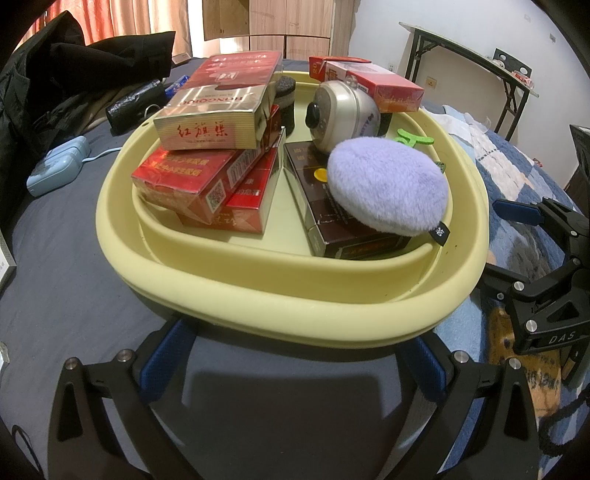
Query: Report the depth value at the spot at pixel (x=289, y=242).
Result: 0.117 meters.
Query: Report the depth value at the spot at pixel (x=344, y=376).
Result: 0.089 meters.
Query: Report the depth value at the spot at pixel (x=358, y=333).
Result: 0.060 meters.
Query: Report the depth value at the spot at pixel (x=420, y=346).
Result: 0.075 meters.
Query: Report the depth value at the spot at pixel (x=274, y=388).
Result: 0.085 meters.
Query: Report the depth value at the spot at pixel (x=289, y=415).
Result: 0.078 meters.
